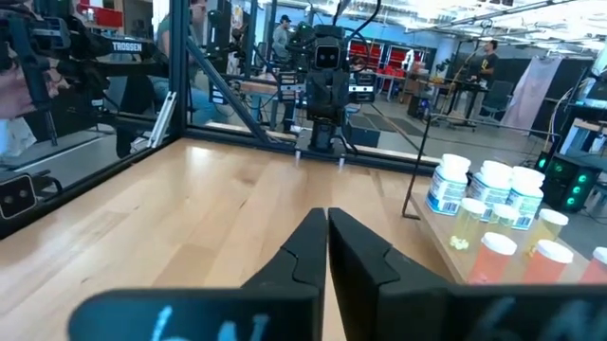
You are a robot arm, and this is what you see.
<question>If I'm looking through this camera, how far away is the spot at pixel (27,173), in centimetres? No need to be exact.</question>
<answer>37 cm.</answer>
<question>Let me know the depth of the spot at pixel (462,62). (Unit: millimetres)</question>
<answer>4282 mm.</answer>
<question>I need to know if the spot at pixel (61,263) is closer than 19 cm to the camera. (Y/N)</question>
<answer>N.</answer>
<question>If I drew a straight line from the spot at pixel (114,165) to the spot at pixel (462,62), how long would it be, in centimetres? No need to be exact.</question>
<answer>478 cm.</answer>
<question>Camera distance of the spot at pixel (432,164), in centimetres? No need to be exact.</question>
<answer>80 cm.</answer>
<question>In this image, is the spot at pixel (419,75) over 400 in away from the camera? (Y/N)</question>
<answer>N.</answer>
